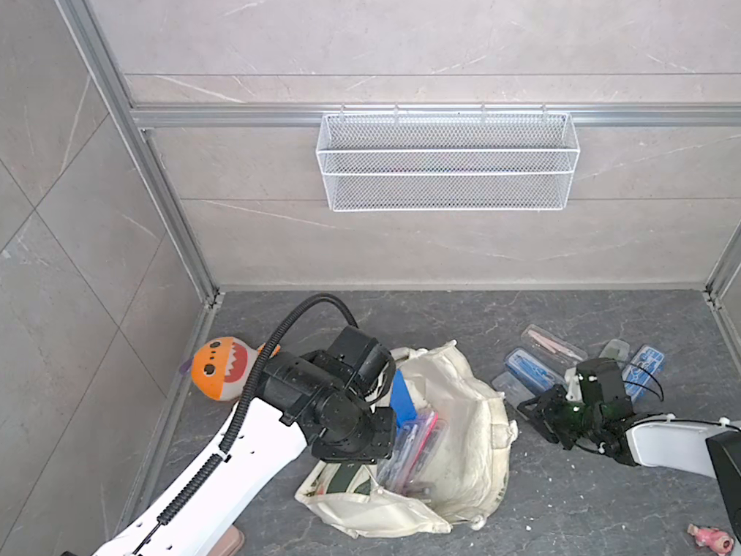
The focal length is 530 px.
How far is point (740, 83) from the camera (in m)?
0.911
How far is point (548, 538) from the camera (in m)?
0.876
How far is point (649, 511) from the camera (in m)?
0.905
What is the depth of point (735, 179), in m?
1.050
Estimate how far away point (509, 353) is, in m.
1.103
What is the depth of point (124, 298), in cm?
96.4
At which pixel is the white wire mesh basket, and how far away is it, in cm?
(442, 167), 102.4 cm
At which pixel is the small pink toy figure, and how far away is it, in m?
(713, 539), 0.842 m
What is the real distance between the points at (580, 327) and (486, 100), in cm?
50.8
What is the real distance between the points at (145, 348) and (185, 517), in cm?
68.8
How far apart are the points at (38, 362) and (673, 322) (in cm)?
116.8
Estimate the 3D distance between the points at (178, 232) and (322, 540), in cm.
69.3
